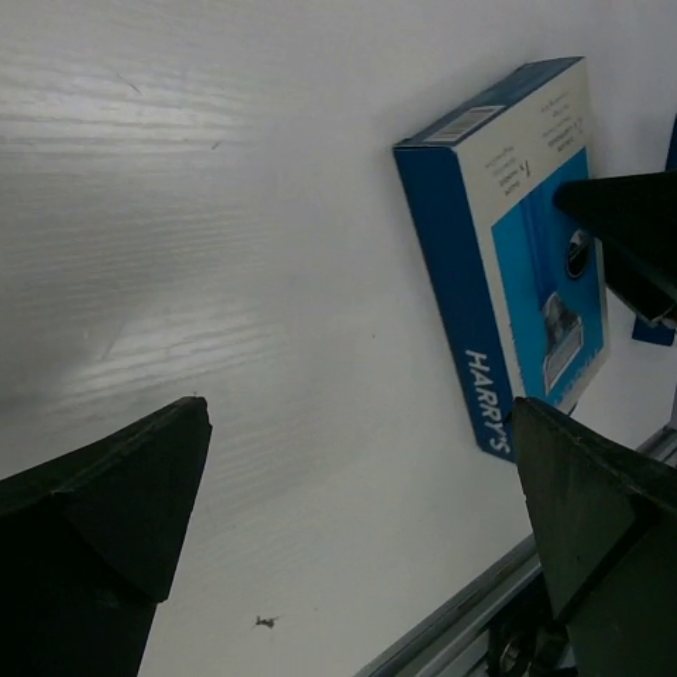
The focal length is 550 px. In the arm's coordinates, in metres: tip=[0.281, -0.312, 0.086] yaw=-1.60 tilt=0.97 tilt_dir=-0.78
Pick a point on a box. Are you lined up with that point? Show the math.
Box: pixel (515, 271)
Spot straight below the gripper: (222, 358)
Offset right in the picture: about 0.137 m
Offset up in the picture: about 0.022 m
Picture right, in the arm's axes = (cos(yaw), sin(yaw)) = (cos(-1.60), sin(-1.60)) = (-0.029, -1.000)
Picture up, in the arm's axes = (-sin(yaw), cos(yaw)) = (1.000, -0.029)
Move = offset right * picture right + offset up * picture up = 0.137 * (-0.029, -1.000) + 0.022 * (1.000, -0.029) = (0.018, -0.138) m
New position = tip + move = (0.281, -0.312) + (0.018, -0.138) = (0.299, -0.450) m
Distance to move = sqrt(0.018^2 + (-0.138)^2) = 0.139 m
Lined up (within 0.02 m)? 0.139 >= 0.02, so no
